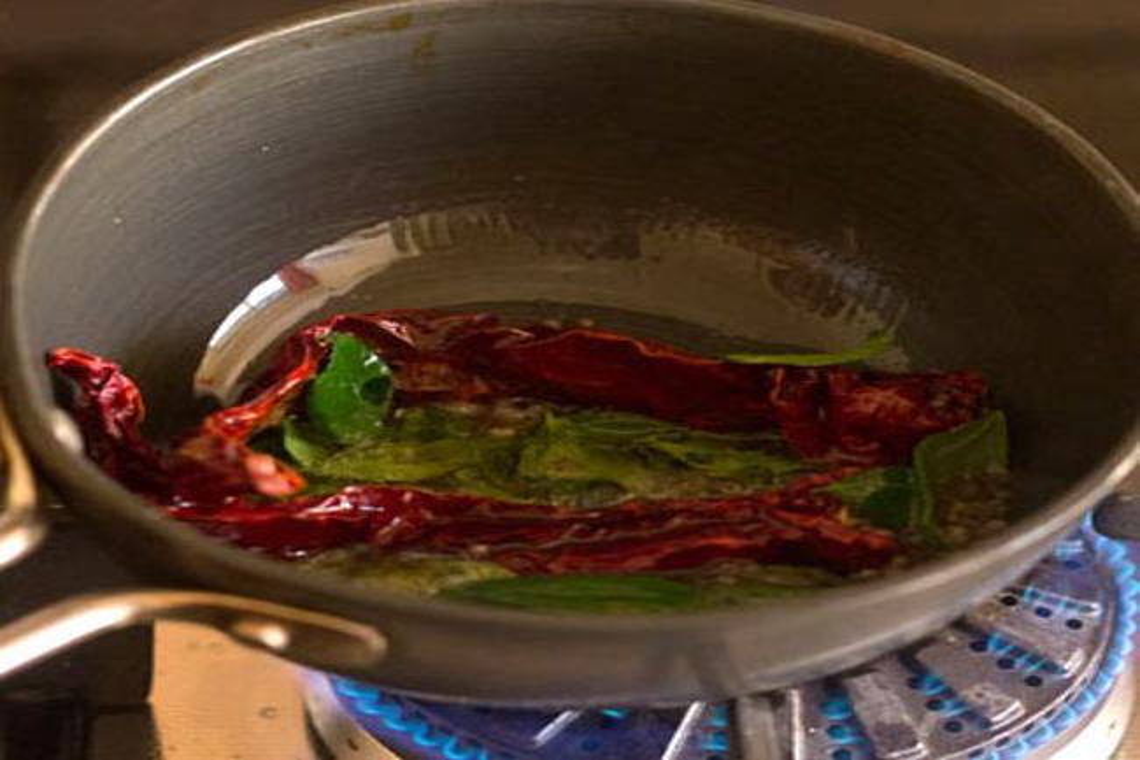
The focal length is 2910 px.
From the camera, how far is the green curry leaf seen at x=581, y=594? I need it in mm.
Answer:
338mm.
